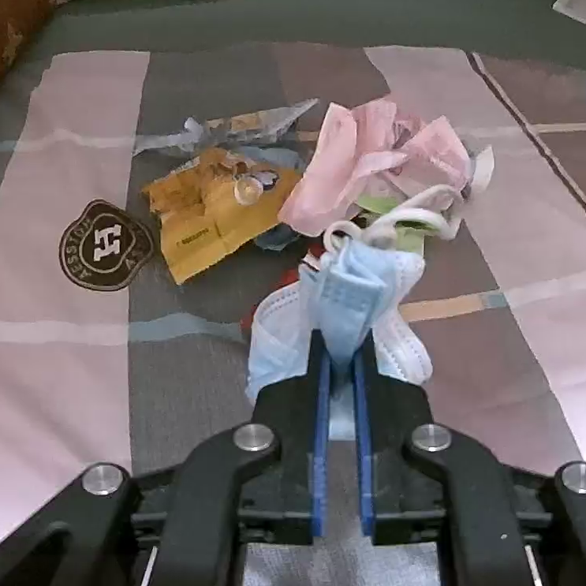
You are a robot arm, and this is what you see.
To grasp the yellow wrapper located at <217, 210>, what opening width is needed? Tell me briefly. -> I'd put it at 9.0 cm.
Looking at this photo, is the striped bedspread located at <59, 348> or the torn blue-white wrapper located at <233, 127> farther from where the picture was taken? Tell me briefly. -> The torn blue-white wrapper, I'd say.
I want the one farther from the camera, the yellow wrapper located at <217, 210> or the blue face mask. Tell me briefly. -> The yellow wrapper, it's more distant.
